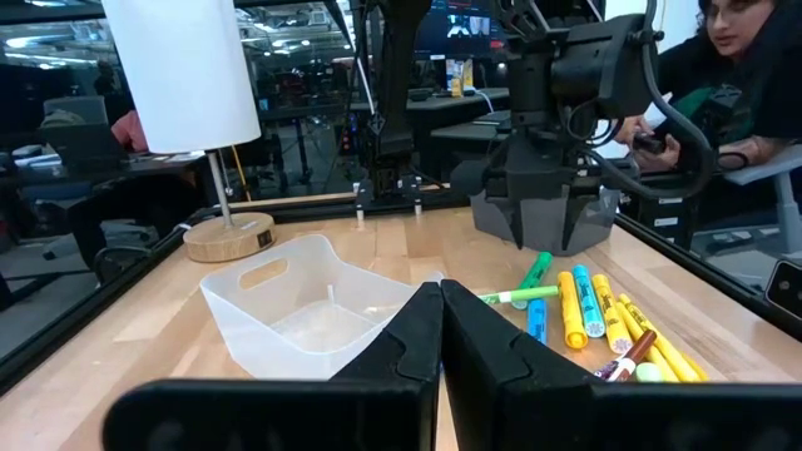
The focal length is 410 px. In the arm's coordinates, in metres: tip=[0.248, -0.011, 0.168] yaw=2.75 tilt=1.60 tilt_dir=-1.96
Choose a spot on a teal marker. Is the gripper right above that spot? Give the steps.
Teal marker: at (592, 312)
Spot straight below the gripper: below the picture
Error right in the picture ~ 0.160 m
Error up in the picture ~ 0.249 m
Picture right, in the arm's axes = (cos(yaw), sin(yaw)) = (cos(2.75), sin(2.75)) = (-0.924, 0.382)
Picture up, in the arm's axes = (-sin(yaw), cos(yaw)) = (-0.382, -0.924)
Move = error right * picture right + error up * picture up = 0.160 * (-0.924, 0.382) + 0.249 * (-0.382, -0.924) = (-0.243, -0.169) m
New position = tip + move = (0.248, -0.011) + (-0.243, -0.169) = (0.005, -0.180) m
Length of the move = sqrt((-0.243)**2 + (-0.169)**2) = 0.296 m
Lined up (within 0.02 m)? 0.296 >= 0.02, so no
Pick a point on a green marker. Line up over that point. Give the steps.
Green marker: at (521, 295)
Spot straight below the gripper: below the picture
Error right in the picture ~ 0.099 m
Error up in the picture ~ 0.278 m
Picture right, in the arm's axes = (cos(yaw), sin(yaw)) = (cos(2.75), sin(2.75)) = (-0.924, 0.382)
Picture up, in the arm's axes = (-sin(yaw), cos(yaw)) = (-0.382, -0.924)
Move = error right * picture right + error up * picture up = 0.099 * (-0.924, 0.382) + 0.278 * (-0.382, -0.924) = (-0.198, -0.219) m
New position = tip + move = (0.248, -0.011) + (-0.198, -0.219) = (0.050, -0.230) m
Length of the move = sqrt((-0.198)**2 + (-0.219)**2) = 0.295 m
Lined up before moving (within 0.02 m)? 0.295 >= 0.02, so no
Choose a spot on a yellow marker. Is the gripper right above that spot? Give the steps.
Yellow marker: at (619, 340)
Spot straight below the gripper: below the picture
Error right in the picture ~ 0.170 m
Error up in the picture ~ 0.214 m
Picture right, in the arm's axes = (cos(yaw), sin(yaw)) = (cos(2.75), sin(2.75)) = (-0.924, 0.382)
Picture up, in the arm's axes = (-sin(yaw), cos(yaw)) = (-0.382, -0.924)
Move = error right * picture right + error up * picture up = 0.170 * (-0.924, 0.382) + 0.214 * (-0.382, -0.924) = (-0.239, -0.133) m
New position = tip + move = (0.248, -0.011) + (-0.239, -0.133) = (0.009, -0.144) m
Length of the move = sqrt((-0.239)**2 + (-0.133)**2) = 0.274 m
Lined up (within 0.02 m)? 0.274 >= 0.02, so no
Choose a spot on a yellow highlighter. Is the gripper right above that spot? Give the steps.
Yellow highlighter: at (683, 370)
Spot straight below the gripper: below the picture
Error right in the picture ~ 0.199 m
Error up in the picture ~ 0.169 m
Picture right, in the arm's axes = (cos(yaw), sin(yaw)) = (cos(2.75), sin(2.75)) = (-0.924, 0.382)
Picture up, in the arm's axes = (-sin(yaw), cos(yaw)) = (-0.382, -0.924)
Move = error right * picture right + error up * picture up = 0.199 * (-0.924, 0.382) + 0.169 * (-0.382, -0.924) = (-0.248, -0.080) m
New position = tip + move = (0.248, -0.011) + (-0.248, -0.080) = (0.000, -0.091) m
Length of the move = sqrt((-0.248)**2 + (-0.080)**2) = 0.261 m
Lined up (within 0.02 m)? 0.261 >= 0.02, so no
